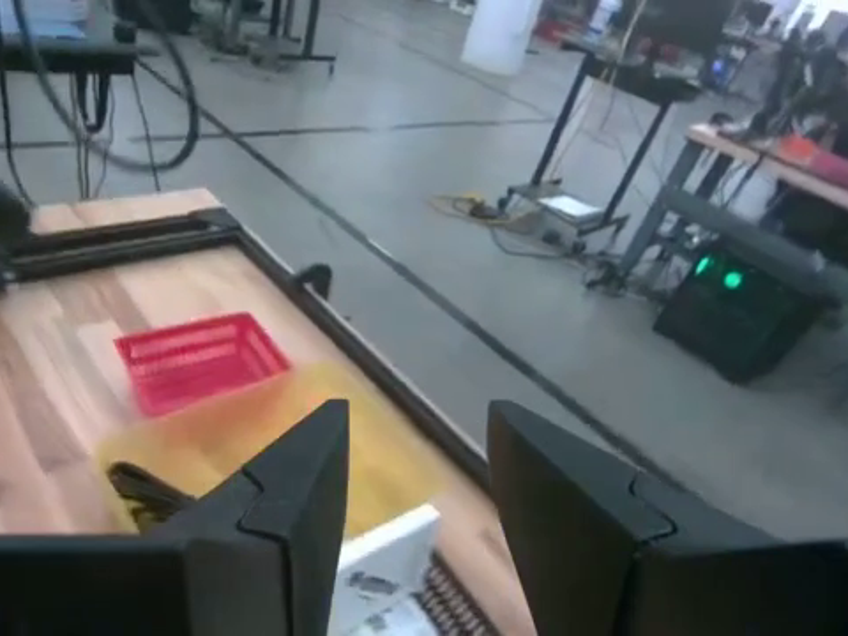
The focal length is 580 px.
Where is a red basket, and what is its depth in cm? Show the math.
Position in the image: (202, 363)
Edges: (130, 380), (267, 332)
Size in the image = √((267 − 130)² + (380 − 332)²) = 145 px
Physical size ≈ 15.2 cm
Distance = focal length × physical size ÷ size in the image = 580 × 15.2 ÷ 145 = 60.8 cm
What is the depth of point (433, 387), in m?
2.095
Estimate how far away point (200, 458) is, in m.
0.556
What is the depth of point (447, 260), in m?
2.886
